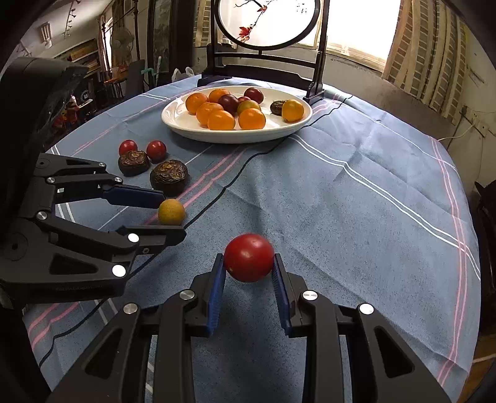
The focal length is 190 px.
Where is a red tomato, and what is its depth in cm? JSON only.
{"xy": [248, 261], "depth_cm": 10.6}
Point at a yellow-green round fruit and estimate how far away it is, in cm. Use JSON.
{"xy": [171, 211], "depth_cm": 15.5}
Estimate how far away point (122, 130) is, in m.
0.291
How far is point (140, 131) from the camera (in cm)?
28.3
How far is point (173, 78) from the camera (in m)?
1.052
